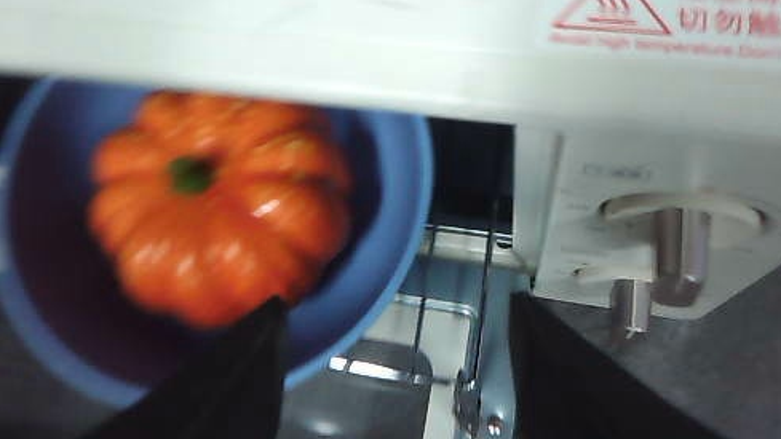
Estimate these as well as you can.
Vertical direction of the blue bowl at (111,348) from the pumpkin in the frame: down
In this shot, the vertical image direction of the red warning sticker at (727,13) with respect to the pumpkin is up.
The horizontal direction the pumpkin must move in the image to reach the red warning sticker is right.
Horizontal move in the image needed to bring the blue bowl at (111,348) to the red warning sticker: right.
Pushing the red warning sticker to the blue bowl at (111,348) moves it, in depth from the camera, farther
